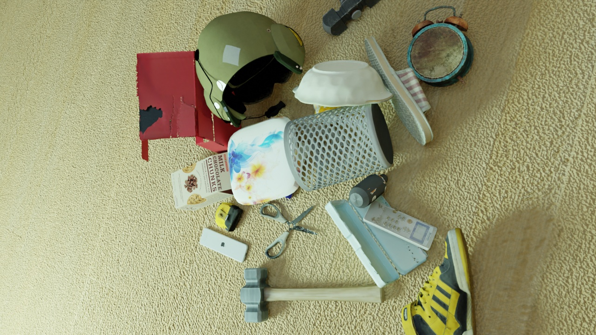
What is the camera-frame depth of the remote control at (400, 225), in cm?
83.5
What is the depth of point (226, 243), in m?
1.062
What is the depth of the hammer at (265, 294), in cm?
91.5
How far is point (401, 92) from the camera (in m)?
0.838
